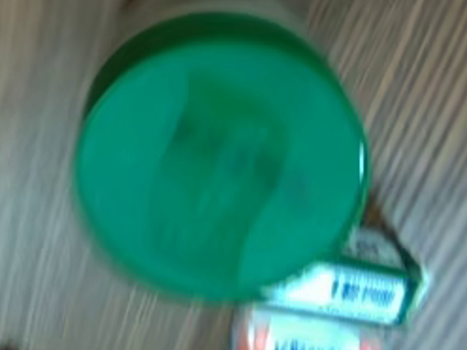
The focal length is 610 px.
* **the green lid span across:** 6.2 cm.
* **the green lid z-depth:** 12.9 cm.
